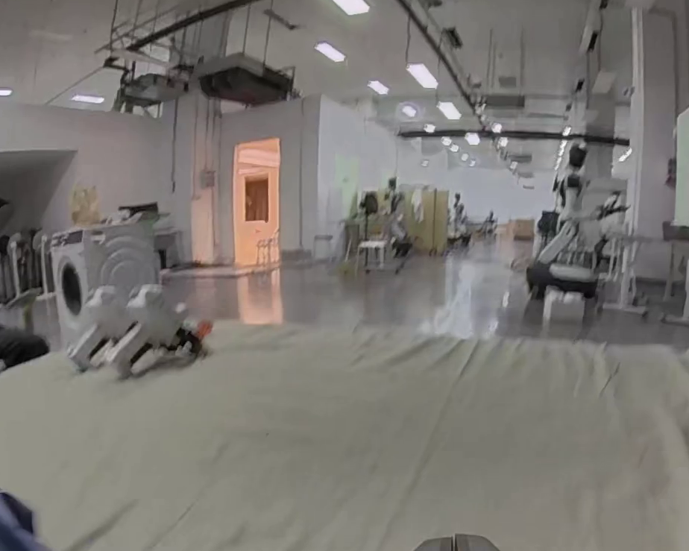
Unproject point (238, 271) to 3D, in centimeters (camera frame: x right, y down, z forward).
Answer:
(-172.2, -10.9, 684.8)

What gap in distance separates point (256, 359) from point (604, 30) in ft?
23.815

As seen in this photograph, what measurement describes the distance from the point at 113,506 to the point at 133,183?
25.929ft

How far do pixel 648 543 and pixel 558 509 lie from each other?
10.1 centimetres

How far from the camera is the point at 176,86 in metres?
7.117

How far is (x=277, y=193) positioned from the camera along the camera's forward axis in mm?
7668

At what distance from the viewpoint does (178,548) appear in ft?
1.099

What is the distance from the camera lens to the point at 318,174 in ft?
23.605

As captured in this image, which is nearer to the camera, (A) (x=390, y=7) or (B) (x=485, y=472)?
(B) (x=485, y=472)

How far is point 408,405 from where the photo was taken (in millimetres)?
622

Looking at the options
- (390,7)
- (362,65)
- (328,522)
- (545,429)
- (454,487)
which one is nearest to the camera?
(328,522)

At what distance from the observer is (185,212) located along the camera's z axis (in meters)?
7.516

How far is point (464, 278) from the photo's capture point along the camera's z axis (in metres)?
5.236

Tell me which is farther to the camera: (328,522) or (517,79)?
(517,79)

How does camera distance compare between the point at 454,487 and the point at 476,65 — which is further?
the point at 476,65

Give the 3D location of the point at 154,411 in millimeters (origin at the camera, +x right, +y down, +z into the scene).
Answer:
(-329, 208, 657)

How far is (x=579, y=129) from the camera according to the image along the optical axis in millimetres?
6176

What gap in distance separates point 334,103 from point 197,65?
8.161 feet

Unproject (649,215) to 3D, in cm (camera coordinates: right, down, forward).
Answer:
(375.7, -93.3, 439.9)

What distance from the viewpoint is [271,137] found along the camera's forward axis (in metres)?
7.519

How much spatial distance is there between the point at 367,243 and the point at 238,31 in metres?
4.582

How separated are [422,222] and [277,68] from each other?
3.853m

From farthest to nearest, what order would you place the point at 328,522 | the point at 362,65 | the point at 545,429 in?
1. the point at 362,65
2. the point at 545,429
3. the point at 328,522
